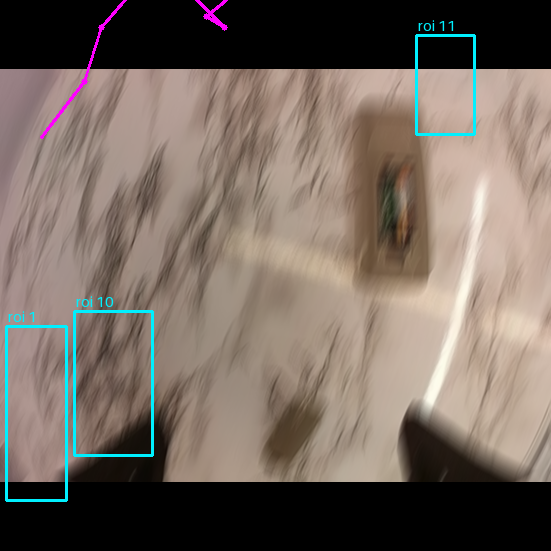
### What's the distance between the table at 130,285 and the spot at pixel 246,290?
11.0 cm

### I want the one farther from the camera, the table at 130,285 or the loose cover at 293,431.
The table

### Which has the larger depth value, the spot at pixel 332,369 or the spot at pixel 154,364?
The spot at pixel 154,364

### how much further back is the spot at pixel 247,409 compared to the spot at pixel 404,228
3.7 cm

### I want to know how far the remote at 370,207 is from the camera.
17.3 cm

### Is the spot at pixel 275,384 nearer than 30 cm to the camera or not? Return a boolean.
True

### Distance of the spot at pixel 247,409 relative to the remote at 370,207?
16.8 cm

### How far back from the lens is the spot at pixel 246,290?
20.8 cm

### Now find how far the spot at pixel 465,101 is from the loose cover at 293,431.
29.8 cm

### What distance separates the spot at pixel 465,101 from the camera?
17.6 cm

